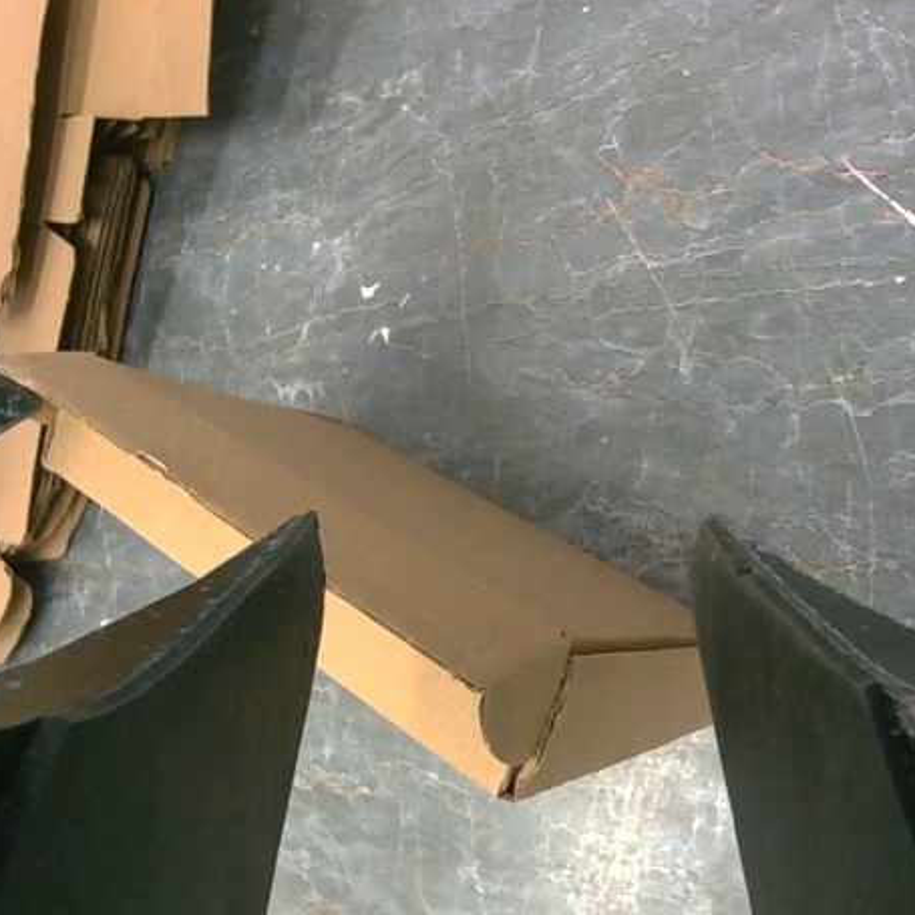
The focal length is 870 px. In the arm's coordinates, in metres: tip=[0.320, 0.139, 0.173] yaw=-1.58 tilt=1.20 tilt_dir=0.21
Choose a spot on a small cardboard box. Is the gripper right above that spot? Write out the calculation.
Small cardboard box: pixel (503, 644)
Spot straight below the gripper: (757, 594)
Offset right in the image: about -0.020 m
Offset up in the image: about -0.018 m
Image right, in the arm's axes = (cos(yaw), sin(yaw)) = (cos(-1.58), sin(-1.58)) = (-0.009, -1.000)
Image up, in the arm's axes = (-sin(yaw), cos(yaw)) = (1.000, -0.009)
Move = offset right * image right + offset up * image up = -0.020 * (-0.009, -1.000) + (-0.018) * (1.000, -0.009) = (-0.018, 0.020) m
New position = tip + move = (0.320, 0.139) + (-0.018, 0.020) = (0.302, 0.159) m
Length of the move = sqrt((-0.018)^2 + 0.020^2) = 0.027 m
Lined up (within 0.02 m)? 0.027 >= 0.02, so no
